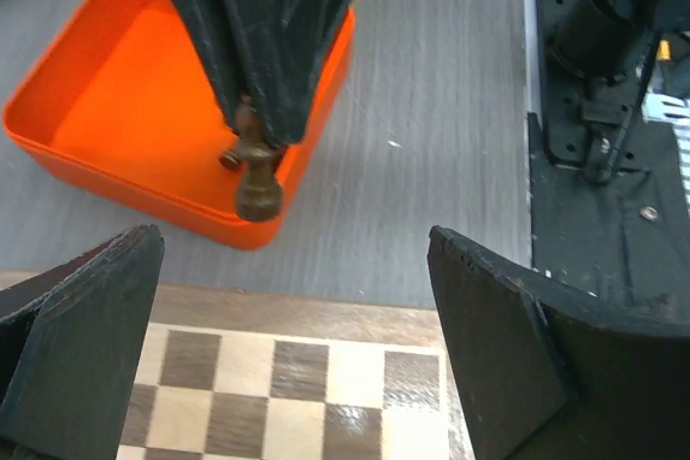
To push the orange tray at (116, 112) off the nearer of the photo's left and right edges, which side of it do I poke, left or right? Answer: right
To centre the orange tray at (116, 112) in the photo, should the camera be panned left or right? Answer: left
